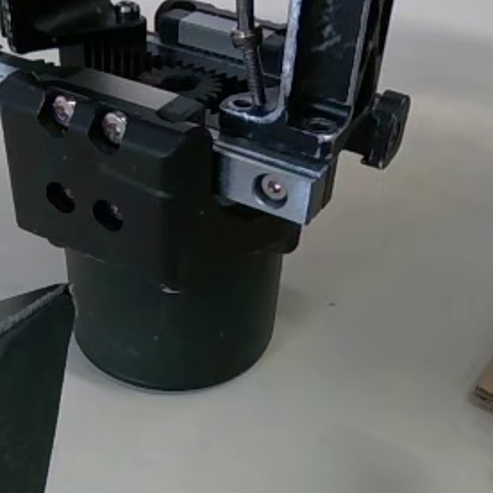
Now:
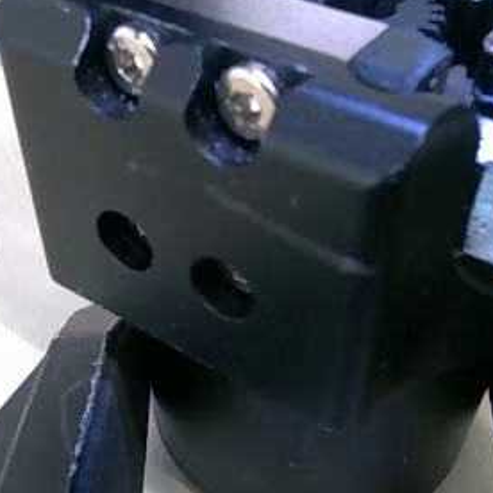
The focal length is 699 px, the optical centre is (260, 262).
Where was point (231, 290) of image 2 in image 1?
[113, 219]
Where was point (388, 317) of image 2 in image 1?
[189, 215]
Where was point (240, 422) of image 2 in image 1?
[125, 301]
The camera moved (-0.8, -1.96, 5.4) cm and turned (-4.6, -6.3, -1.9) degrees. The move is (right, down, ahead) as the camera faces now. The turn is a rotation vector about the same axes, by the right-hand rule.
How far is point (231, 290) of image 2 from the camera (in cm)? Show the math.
Match in image 1: (113, 219)
Lens distortion: small
Corrected for the turn = (113, 219) rotated by (4.6, 6.3, 1.9) degrees = (193, 160)
Parallax in y = 160 - 290 = -130 px
Pixels from centre = 160 - 262 = -102 px
Depth = (focal length × move down - pixels from centre × move ahead) / parallax = (699 × (-1.96) - (-102) × 5.4) / (-130) = (-1370.04 - (-550.8)) / (-130) = -819.24 / (-130) = 6.3 cm
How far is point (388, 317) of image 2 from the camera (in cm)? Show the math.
Match in image 1: (189, 215)
Lens distortion: small
Corrected for the turn = (189, 215) rotated by (4.6, 6.3, 1.9) degrees = (268, 157)
Parallax in y = 157 - 317 = -160 px
Pixels from centre = 157 - 262 = -105 px
Depth = (focal length × move down - pixels from centre × move ahead) / parallax = (699 × (-1.96) - (-105) × 5.4) / (-160) = (-1370.04 - (-567)) / (-160) = -803.04 / (-160) = 5.0 cm
